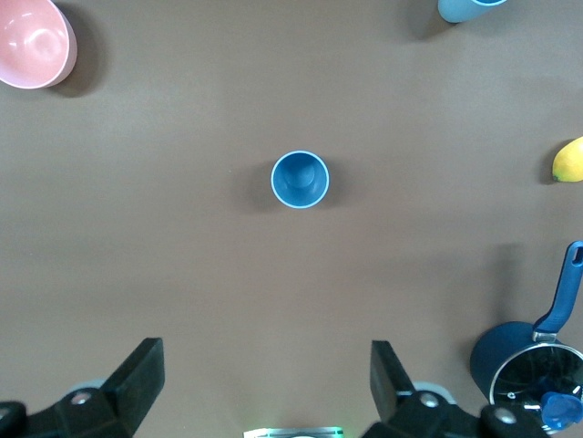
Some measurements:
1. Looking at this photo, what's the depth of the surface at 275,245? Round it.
61 cm
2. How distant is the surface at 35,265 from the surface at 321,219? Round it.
51 cm
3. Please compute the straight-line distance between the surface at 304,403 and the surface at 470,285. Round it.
38 cm
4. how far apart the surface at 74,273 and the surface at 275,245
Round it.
37 cm
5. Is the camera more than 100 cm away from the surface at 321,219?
no
